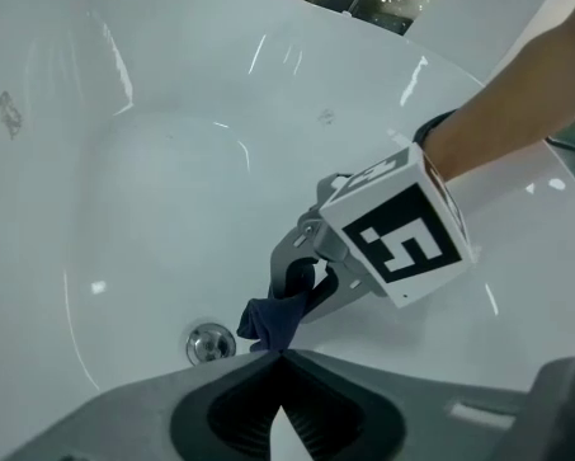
What's the depth of point (104, 248) in this frame (metres)?
0.229

Next, the distance between point (197, 90) and point (177, 262). I need it in metres.
0.563

Point (243, 175) and point (218, 262): distance (metres)?
0.230

